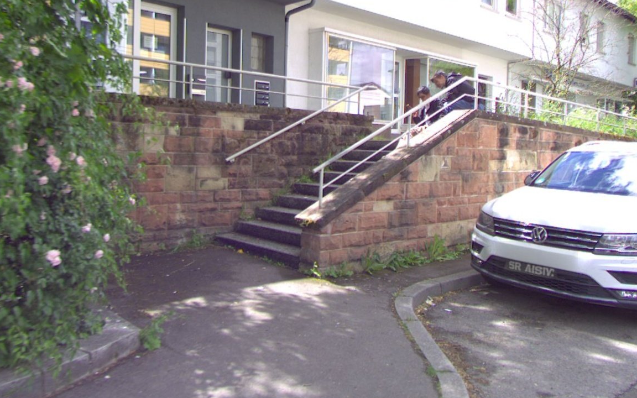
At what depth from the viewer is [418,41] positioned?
54.2 feet

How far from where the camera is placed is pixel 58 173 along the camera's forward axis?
9.66ft

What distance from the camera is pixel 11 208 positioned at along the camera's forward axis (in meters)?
2.75

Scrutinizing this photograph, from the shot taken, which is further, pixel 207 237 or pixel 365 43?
pixel 365 43

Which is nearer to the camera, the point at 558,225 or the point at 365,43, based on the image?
the point at 558,225

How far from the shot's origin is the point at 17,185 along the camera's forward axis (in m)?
2.79

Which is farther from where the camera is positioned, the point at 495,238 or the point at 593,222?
the point at 495,238

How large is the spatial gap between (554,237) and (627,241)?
1.85 ft

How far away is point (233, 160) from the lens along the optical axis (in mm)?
7184

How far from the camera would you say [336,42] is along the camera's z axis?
1422 centimetres

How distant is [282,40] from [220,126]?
5994mm

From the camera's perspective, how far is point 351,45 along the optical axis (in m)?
14.9

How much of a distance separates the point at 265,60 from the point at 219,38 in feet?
4.39

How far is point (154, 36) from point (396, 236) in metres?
7.95

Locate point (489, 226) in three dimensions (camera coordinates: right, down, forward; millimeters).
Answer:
(1815, 275, 6126)

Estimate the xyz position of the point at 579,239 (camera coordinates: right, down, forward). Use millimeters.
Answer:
(2371, 340, 5313)

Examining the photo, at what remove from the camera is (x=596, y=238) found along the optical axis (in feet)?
16.7

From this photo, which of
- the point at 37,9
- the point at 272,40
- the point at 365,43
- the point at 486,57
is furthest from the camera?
the point at 486,57

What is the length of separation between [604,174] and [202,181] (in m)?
5.07

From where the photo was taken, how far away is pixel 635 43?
92.6 feet

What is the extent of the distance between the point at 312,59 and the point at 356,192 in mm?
7862

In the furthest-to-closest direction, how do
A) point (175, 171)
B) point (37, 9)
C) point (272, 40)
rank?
point (272, 40) > point (175, 171) > point (37, 9)

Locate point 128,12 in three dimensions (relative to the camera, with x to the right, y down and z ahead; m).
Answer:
(-1.43, -1.35, 3.94)
